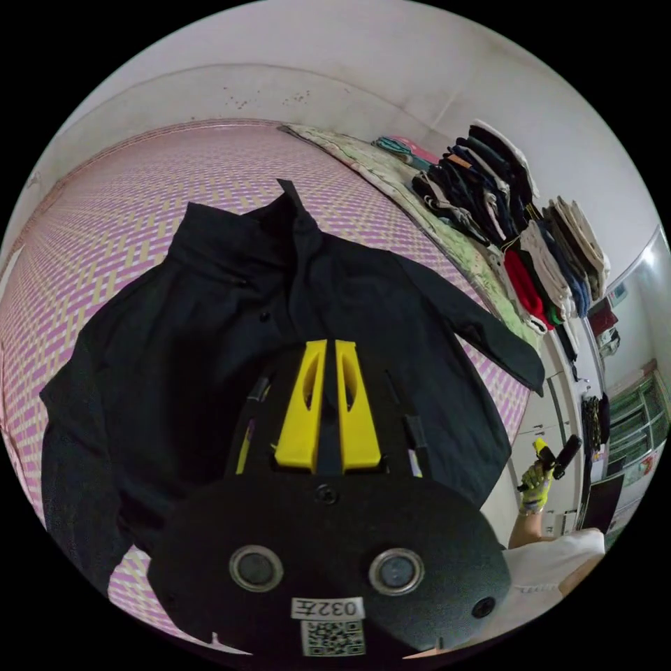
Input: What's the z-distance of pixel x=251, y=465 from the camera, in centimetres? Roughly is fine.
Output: 6 cm
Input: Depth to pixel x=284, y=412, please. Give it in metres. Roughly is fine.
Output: 0.08 m
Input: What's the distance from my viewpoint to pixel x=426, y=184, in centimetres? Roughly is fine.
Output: 48 cm
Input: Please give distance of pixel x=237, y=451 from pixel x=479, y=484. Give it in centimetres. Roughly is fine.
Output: 30 cm
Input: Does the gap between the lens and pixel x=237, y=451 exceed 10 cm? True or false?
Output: False
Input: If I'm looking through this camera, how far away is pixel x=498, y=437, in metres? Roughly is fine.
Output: 0.22 m
